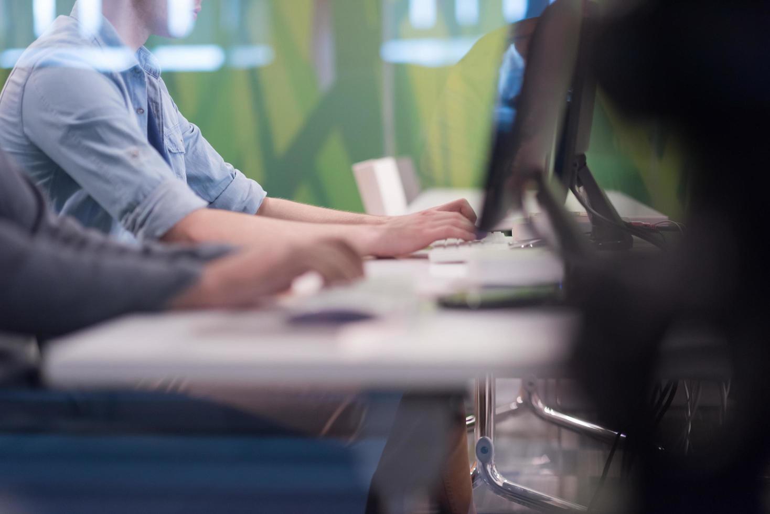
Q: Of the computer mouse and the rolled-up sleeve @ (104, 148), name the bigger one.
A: The rolled-up sleeve.
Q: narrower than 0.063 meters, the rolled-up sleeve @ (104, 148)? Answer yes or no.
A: No.
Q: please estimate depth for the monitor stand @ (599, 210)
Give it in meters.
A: 1.8 meters.
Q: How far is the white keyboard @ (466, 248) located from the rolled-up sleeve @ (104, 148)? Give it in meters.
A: 0.7 meters.
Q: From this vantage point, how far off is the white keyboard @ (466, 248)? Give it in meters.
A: 1.7 meters.
